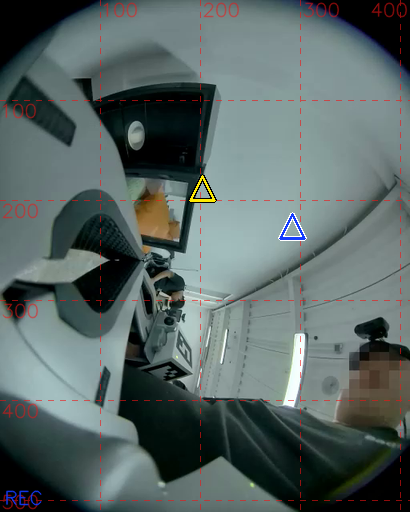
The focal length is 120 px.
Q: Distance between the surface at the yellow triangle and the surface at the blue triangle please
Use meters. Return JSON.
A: {"estimate_m": 1.110}
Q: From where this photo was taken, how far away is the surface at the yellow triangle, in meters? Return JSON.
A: {"estimate_m": 1.084}
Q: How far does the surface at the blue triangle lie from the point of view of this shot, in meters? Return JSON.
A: {"estimate_m": 1.207}
